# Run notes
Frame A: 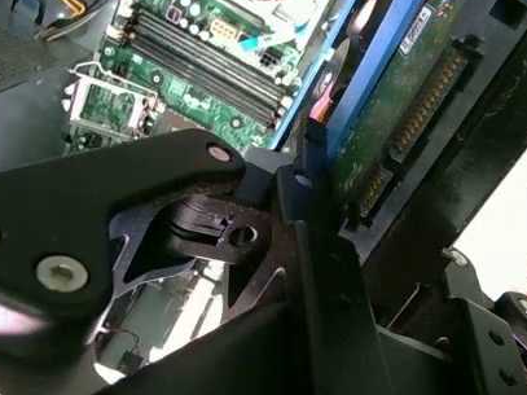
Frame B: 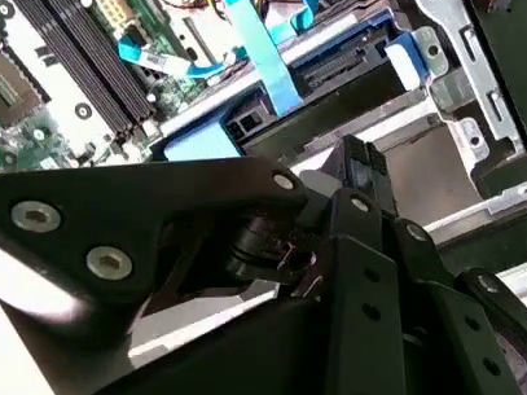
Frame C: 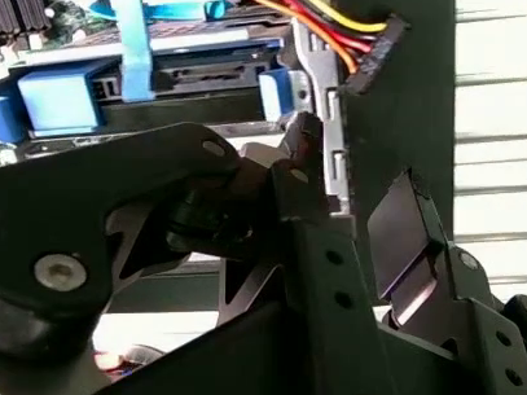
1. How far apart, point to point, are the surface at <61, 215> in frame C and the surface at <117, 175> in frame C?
1.5 centimeters.
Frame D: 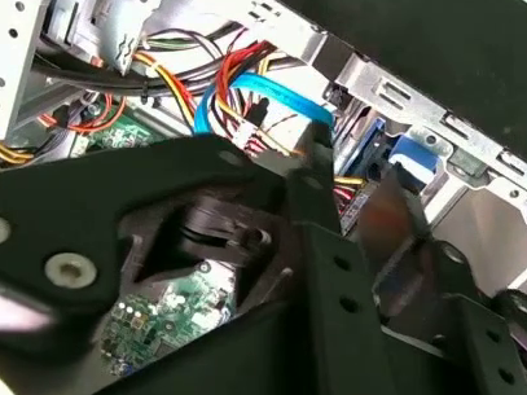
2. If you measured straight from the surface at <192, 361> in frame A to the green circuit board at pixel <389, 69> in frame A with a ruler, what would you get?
9.8 centimeters.
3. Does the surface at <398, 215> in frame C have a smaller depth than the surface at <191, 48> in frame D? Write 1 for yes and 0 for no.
1
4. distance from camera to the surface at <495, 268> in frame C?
37.7 centimeters.
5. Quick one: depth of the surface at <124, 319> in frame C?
46.3 centimeters.
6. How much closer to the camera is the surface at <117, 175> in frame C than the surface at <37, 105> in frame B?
27.0 centimeters.
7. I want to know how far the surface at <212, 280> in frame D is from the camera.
40.5 centimeters.
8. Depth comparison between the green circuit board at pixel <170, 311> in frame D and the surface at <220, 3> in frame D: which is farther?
The green circuit board at pixel <170, 311> in frame D.
